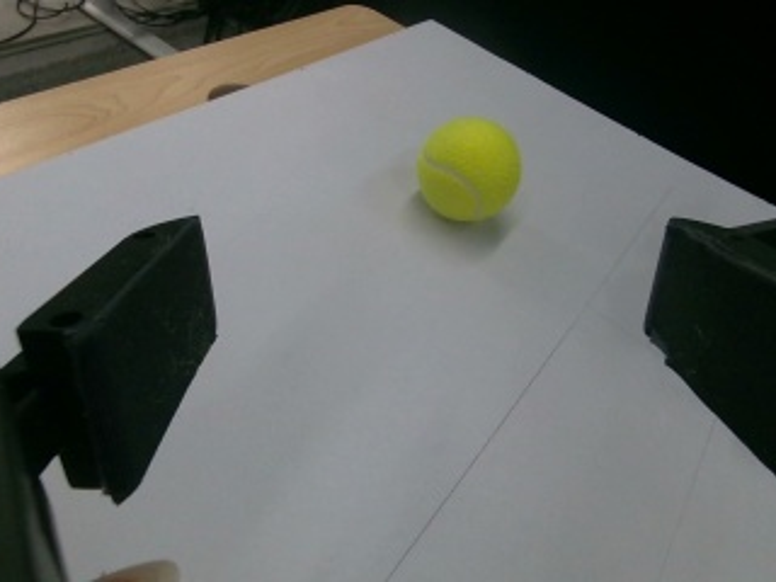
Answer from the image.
Quick check: width of the ball at column 469, row 168? [cm] Return JSON. Answer: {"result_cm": 6.3}
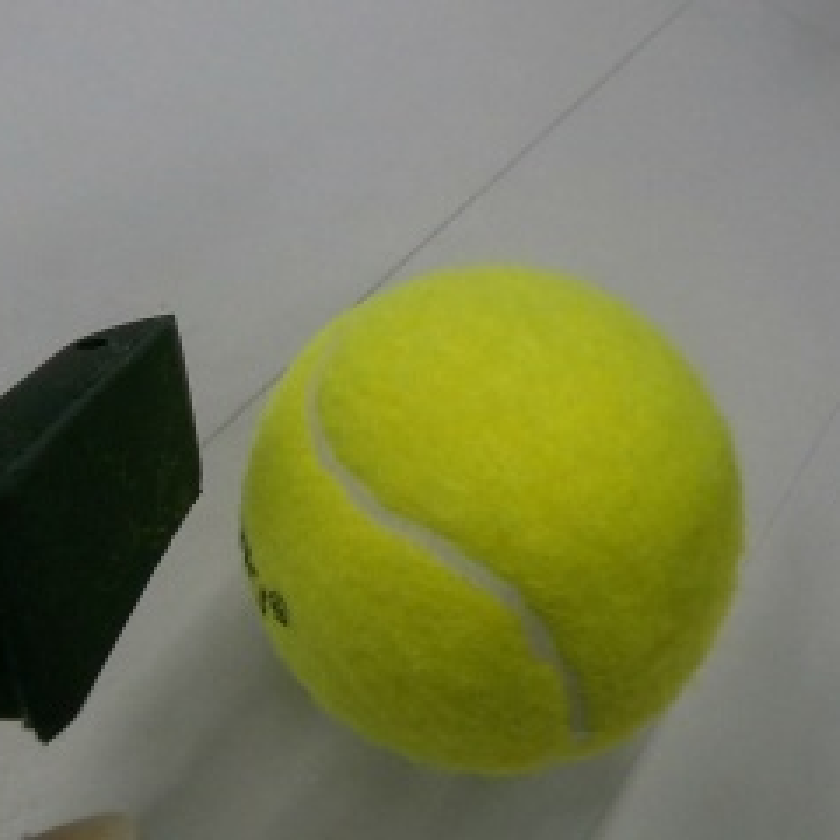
Quick check: width of the yellow tennis ball at column 491, row 519? [cm] Return JSON. Answer: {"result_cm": 5.8}
